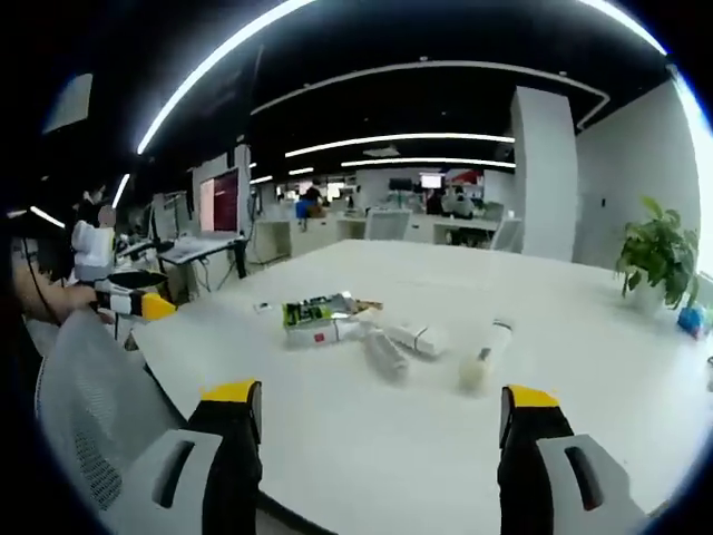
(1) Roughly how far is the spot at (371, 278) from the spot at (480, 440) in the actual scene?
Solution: 55.2 cm
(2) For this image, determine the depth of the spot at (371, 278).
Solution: 69.7 cm
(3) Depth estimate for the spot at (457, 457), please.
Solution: 17.1 cm
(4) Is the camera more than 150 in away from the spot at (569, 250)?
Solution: No
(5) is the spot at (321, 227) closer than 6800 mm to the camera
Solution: Yes
